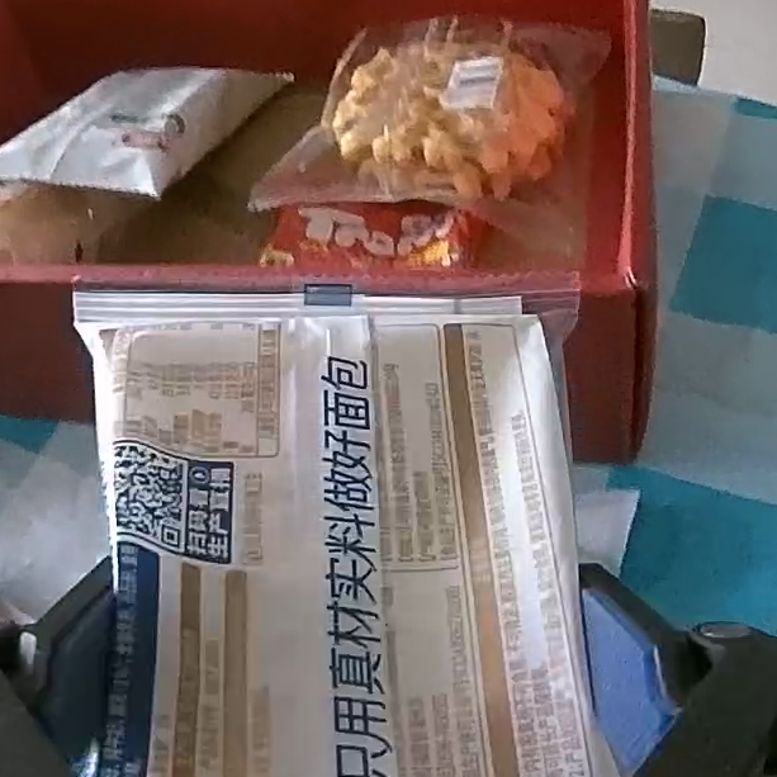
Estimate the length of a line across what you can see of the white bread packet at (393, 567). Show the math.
Physical size: about 6.8 cm
Opposite edges: (118, 575), (579, 563)
Apparent size = sqrt((579 - 118)^2 + (575 - 563)^2) = 461 px
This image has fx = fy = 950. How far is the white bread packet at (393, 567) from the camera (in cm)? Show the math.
Distance = focal length * physical size / apparent size = 950 * 6.8 / 461 = 14.0 cm
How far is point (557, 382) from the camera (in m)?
0.154
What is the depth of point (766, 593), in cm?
21.4
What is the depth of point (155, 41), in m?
0.387
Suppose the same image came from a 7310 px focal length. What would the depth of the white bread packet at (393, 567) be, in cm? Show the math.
Distance = focal length * physical size / apparent size = 7310 * 6.8 / 461 = 107.8 cm
